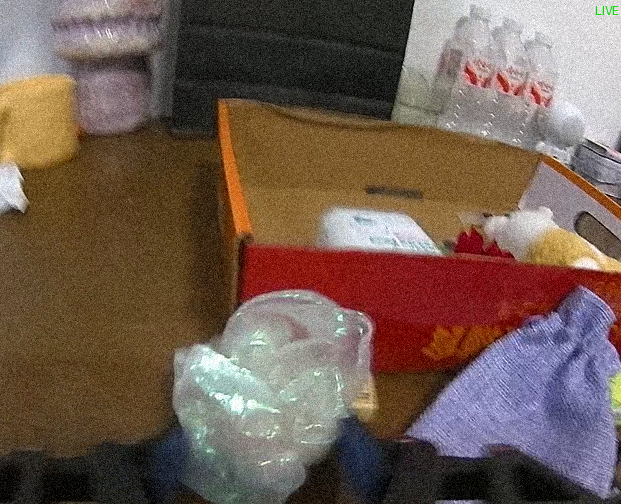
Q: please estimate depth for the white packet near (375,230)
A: Looking through the camera, the white packet near (375,230) is about 9.5 in away.
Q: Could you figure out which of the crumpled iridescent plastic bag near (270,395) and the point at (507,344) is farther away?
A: As for the crumpled iridescent plastic bag near (270,395) and the point at (507,344), the farther away is the point at (507,344).
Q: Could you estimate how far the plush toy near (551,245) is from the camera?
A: The z-distance from the camera to the plush toy near (551,245) is 10.1 in.
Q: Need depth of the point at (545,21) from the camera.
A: Judging by eye, the point at (545,21) is 23.4 in from the camera.
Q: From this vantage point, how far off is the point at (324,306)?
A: Measured from the camera, the point at (324,306) is 5.5 in away.
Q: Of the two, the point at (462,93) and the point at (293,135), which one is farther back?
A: Of the point at (462,93) and the point at (293,135), the one sitting further away is the point at (462,93).
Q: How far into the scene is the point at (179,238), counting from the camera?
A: The image puts the point at (179,238) at a depth of 11.4 in.
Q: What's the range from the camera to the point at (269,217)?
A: In this image, the depth of the point at (269,217) is roughly 13.1 in.
